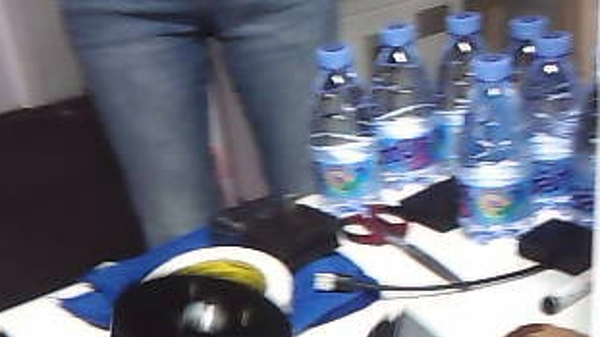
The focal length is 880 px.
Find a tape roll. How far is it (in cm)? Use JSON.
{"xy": [224, 259], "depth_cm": 71.9}
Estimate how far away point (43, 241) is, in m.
2.661
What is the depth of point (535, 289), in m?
0.725
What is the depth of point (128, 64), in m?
1.135
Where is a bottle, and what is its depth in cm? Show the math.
Position in the image: (494, 162)
Endpoints: (493, 54), (493, 237)
Apparent size = 237 - 54 = 183 px
True size: about 16.0 cm
Distance = focal length * true size / apparent size = 880 * 16.0 / 183 = 76.9 cm
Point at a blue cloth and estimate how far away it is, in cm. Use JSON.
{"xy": [315, 307], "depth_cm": 69.8}
